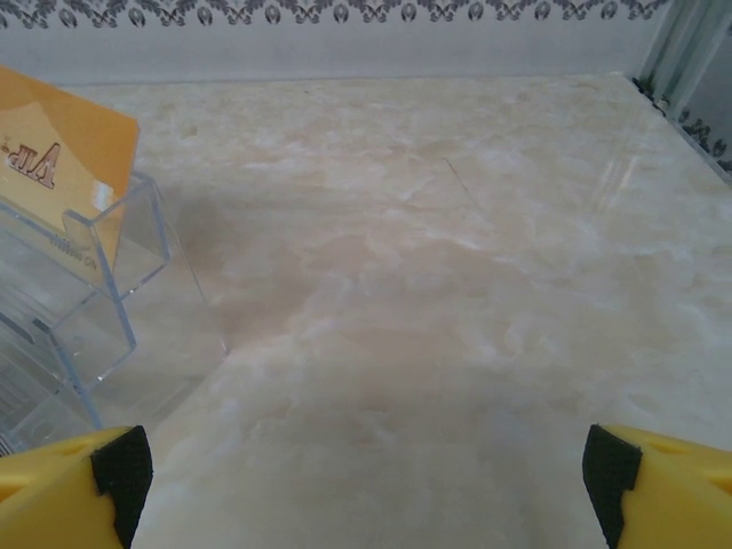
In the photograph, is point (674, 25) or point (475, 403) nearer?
point (475, 403)

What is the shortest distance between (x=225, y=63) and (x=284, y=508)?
38.7cm

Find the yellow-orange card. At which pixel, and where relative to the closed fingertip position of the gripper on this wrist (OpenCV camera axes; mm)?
[60,132], offset (-100, -83, 52)

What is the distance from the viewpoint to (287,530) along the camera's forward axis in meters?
0.158

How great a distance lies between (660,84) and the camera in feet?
1.371

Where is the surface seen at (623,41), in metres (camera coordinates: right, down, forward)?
(0.238, -0.220, 0.411)

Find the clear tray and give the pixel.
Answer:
(128,269)

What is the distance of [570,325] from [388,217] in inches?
4.62

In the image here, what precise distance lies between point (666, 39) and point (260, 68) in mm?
371

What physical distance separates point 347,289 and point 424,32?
29.0 centimetres

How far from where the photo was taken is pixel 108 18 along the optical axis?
1.270ft

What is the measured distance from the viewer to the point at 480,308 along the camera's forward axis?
8.86 inches

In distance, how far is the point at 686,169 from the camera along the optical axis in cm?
30.4

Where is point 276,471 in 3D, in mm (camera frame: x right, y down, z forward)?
(-34, 74, 172)

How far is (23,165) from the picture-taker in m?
0.152

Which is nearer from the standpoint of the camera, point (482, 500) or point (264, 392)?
point (482, 500)

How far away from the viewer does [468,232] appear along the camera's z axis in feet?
0.861

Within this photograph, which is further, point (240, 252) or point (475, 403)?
point (240, 252)

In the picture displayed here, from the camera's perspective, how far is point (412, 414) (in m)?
0.187
